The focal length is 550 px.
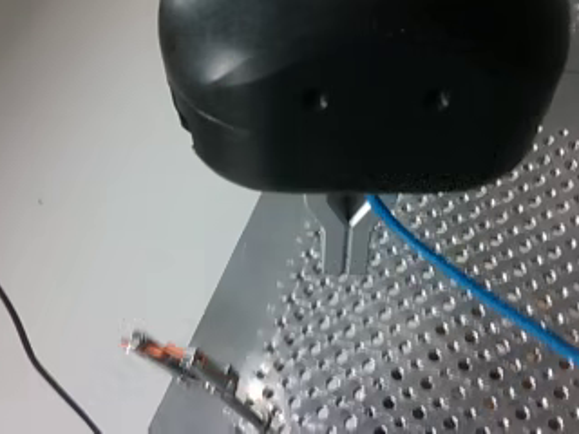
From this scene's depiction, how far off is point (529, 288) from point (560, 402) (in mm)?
78

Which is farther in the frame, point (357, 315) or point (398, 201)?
point (398, 201)

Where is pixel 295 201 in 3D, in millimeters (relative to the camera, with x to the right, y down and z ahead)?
(5, -13, 457)

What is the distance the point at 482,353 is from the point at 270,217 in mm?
193

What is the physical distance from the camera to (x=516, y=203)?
416mm

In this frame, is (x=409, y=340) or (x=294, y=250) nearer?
(x=409, y=340)

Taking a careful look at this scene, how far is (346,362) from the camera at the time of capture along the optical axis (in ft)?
1.238

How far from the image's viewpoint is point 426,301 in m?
0.389

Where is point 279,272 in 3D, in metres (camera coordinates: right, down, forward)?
(-0.008, 0.043, 0.425)

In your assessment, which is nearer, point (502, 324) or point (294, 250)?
point (502, 324)

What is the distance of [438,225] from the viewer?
419 mm

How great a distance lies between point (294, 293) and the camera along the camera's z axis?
0.412 meters

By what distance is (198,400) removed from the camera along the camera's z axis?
15.15 inches

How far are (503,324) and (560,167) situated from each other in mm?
140

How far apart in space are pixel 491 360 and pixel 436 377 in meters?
0.037

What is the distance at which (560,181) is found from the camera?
0.418m

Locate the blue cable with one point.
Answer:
(493,306)

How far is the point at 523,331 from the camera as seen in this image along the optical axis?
36.4 centimetres
